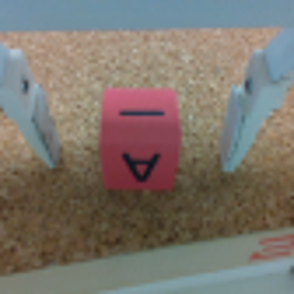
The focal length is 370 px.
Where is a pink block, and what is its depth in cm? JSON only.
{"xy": [141, 134], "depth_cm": 15.1}
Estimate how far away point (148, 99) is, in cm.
16.1
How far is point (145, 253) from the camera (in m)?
0.163
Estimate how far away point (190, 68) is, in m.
0.240
